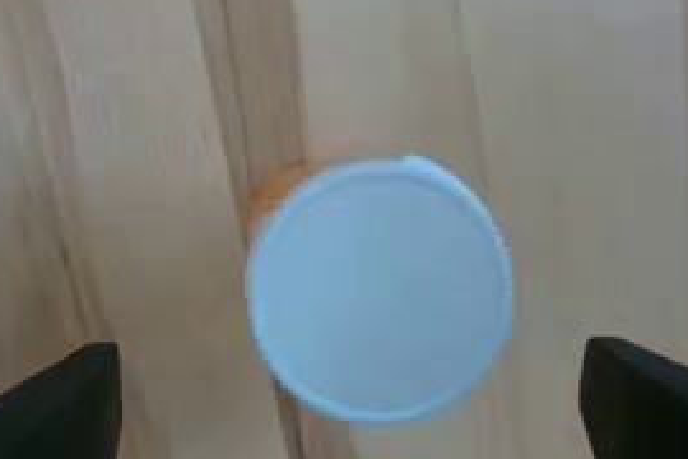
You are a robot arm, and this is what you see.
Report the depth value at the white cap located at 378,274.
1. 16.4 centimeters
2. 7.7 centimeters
2. 7.7 centimeters
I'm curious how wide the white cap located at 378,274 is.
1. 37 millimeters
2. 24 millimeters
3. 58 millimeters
2. 24 millimeters
